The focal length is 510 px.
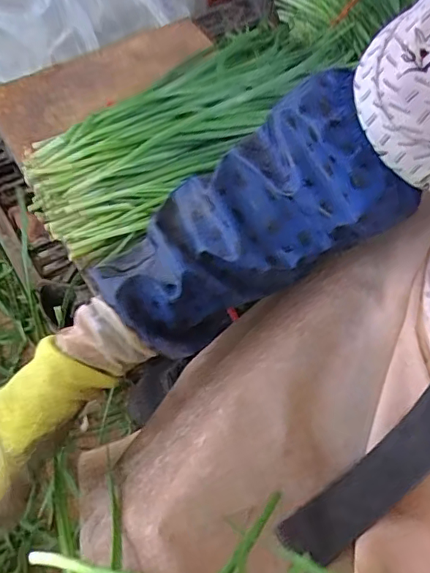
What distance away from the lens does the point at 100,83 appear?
64.0cm

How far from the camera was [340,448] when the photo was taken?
31.2 cm

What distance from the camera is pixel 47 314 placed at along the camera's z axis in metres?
0.514

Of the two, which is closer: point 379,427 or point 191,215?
point 379,427

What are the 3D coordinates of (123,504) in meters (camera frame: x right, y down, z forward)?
(-0.059, 0.142, 0.332)

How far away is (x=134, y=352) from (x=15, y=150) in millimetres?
328

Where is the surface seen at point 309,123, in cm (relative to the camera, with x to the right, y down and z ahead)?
(5.5, -9.6, 30.1)

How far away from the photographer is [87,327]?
347 millimetres

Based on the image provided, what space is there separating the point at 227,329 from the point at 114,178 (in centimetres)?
18.4

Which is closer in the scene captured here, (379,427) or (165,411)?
(379,427)

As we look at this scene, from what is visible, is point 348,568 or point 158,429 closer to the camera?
point 348,568

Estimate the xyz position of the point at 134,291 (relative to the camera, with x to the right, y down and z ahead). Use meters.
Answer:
(-0.052, 0.003, 0.336)

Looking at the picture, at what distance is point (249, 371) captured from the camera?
34.5cm

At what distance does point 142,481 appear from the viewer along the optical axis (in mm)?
338

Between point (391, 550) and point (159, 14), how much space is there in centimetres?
84.9

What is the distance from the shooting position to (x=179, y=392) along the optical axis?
0.400 metres

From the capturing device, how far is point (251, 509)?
30.2 cm

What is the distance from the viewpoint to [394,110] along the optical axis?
27.6cm

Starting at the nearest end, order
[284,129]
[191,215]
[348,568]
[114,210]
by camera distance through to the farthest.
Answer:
[348,568] → [284,129] → [191,215] → [114,210]

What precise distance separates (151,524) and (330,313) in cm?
17.3

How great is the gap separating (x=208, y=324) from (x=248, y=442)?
101 mm

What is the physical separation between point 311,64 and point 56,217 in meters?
0.327

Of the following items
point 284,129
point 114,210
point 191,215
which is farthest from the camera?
point 114,210
